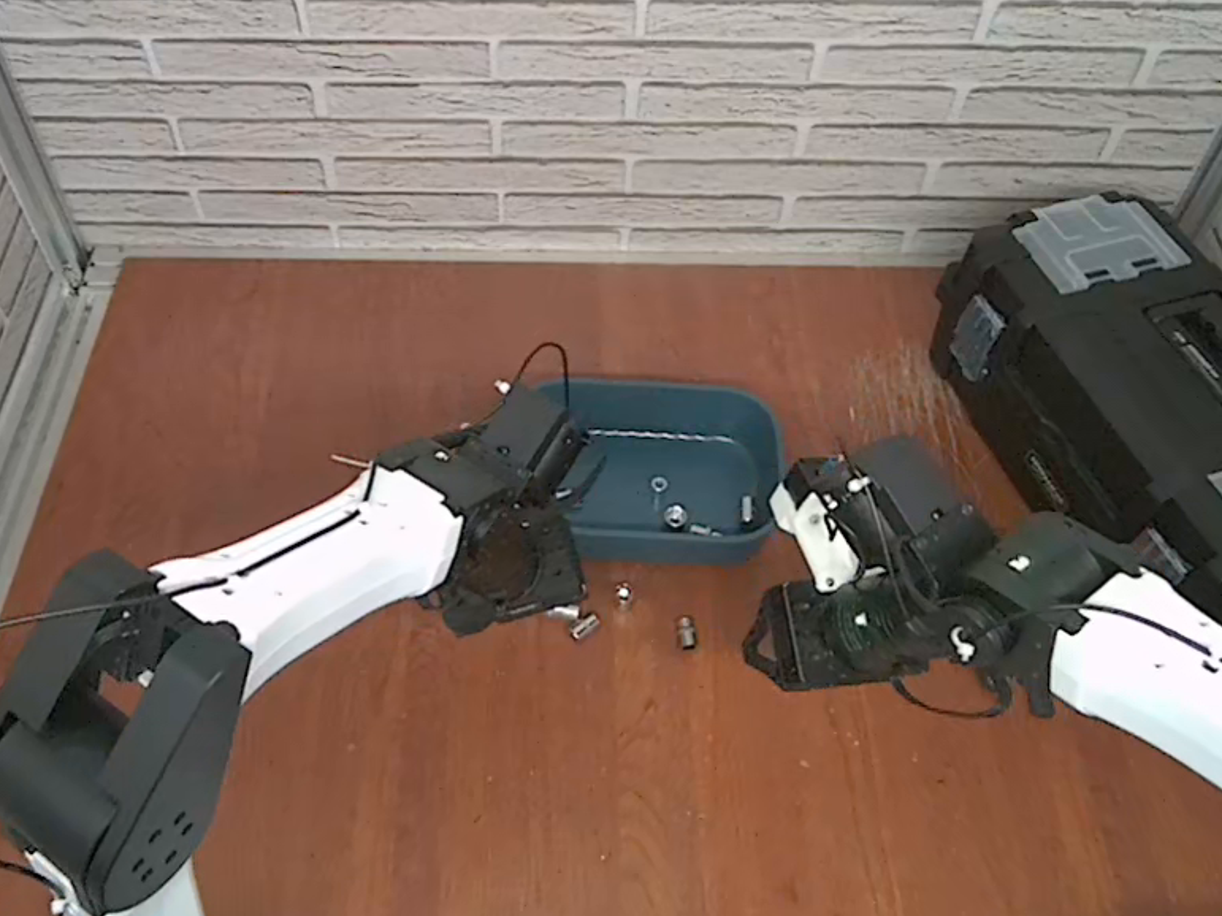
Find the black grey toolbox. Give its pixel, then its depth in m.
(1110, 373), 0.930 m
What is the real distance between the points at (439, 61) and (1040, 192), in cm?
63.1
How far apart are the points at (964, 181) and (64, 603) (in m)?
0.990
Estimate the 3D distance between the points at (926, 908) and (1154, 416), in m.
0.412
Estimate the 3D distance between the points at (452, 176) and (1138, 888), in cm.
86.5
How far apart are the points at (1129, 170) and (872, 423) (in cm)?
38.8
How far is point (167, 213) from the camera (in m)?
1.233
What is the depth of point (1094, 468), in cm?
93.1
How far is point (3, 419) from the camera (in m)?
1.146
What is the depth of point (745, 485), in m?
1.044
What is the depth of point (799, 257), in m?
1.256
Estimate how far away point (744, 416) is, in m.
1.028
